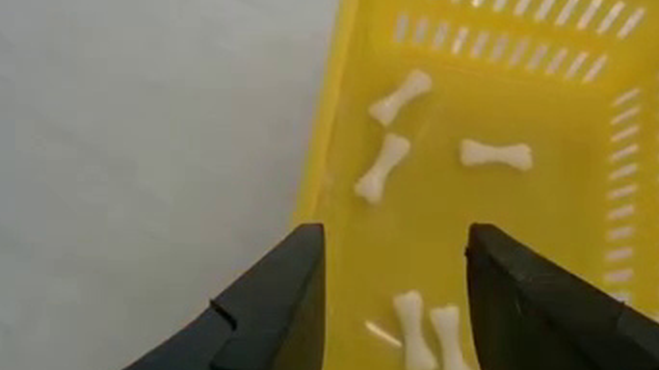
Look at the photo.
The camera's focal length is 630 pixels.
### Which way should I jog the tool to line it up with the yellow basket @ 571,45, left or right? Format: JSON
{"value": "right"}

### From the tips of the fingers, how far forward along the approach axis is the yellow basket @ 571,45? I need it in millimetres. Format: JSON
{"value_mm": 115}

